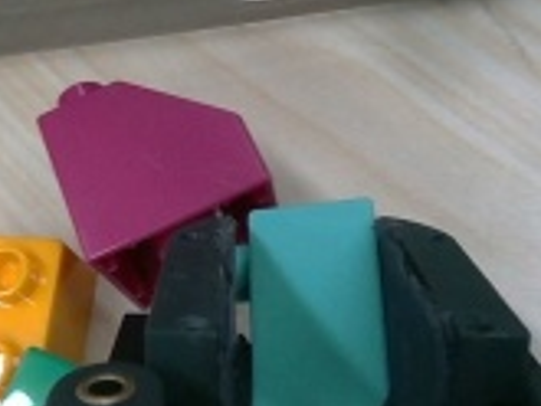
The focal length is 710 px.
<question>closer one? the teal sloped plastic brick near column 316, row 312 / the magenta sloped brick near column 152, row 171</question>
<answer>The teal sloped plastic brick is nearer the lens.</answer>
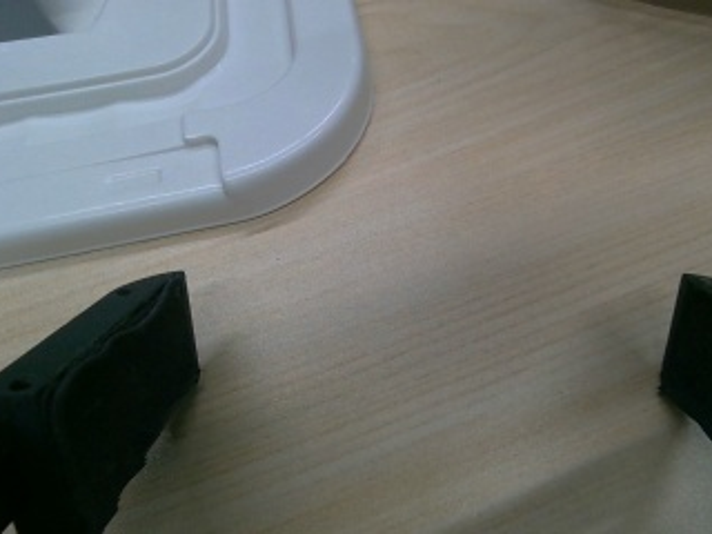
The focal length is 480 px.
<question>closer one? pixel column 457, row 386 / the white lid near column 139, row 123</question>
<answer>Pixel column 457, row 386 is nearer the lens.</answer>
